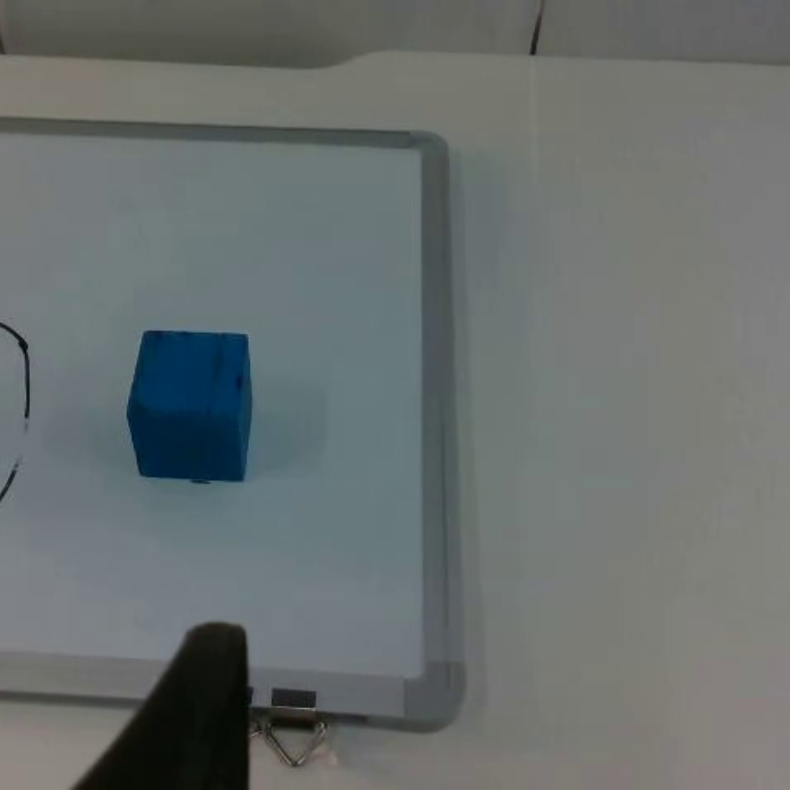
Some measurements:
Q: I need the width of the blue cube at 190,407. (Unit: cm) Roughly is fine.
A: 6 cm
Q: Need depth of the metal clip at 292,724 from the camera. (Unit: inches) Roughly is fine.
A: 16 in
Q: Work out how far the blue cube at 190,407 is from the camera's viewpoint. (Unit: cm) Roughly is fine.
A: 43 cm
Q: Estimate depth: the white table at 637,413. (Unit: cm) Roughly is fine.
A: 50 cm
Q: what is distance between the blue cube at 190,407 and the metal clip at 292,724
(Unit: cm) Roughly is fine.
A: 14 cm
